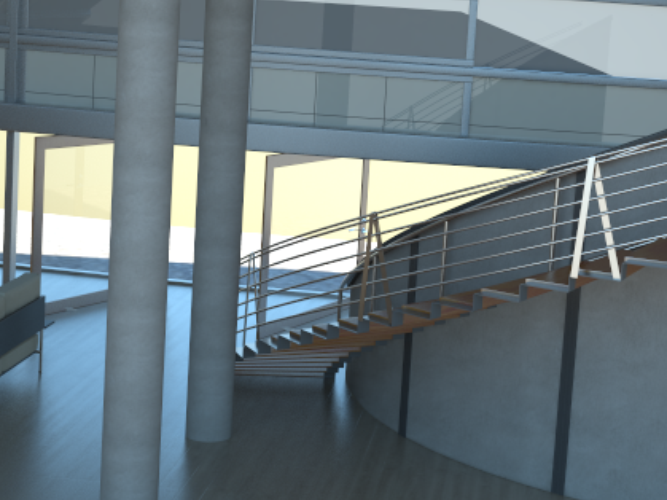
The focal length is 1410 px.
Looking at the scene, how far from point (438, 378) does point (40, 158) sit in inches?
228

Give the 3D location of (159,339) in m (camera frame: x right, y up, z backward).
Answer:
(-1.12, -0.58, -9.37)

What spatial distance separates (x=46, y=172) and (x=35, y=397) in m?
3.46

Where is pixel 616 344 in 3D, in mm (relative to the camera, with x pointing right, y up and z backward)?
(2121, -710, -10483)

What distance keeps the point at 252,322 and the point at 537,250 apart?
18.9 ft

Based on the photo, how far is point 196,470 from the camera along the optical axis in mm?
11104

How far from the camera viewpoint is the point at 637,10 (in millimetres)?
14861

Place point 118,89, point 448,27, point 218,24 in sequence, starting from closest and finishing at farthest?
point 118,89
point 218,24
point 448,27

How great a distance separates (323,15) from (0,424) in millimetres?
5645

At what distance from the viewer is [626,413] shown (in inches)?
414

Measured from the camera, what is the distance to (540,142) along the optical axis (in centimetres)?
1489

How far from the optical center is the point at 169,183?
9211 mm

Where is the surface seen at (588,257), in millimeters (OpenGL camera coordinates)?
(1915, -55, -10522)

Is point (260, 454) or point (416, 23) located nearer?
point (260, 454)

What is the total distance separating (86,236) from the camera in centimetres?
1617

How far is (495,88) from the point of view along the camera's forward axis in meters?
15.0

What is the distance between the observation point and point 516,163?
14.9 m

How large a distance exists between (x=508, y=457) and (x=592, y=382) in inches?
40.0

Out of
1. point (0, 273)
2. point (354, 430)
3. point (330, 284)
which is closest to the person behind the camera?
point (354, 430)

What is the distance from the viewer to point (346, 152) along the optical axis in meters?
15.0

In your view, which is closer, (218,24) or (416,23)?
(218,24)

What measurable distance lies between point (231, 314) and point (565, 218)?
2.90 metres

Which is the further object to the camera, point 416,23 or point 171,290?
point 171,290
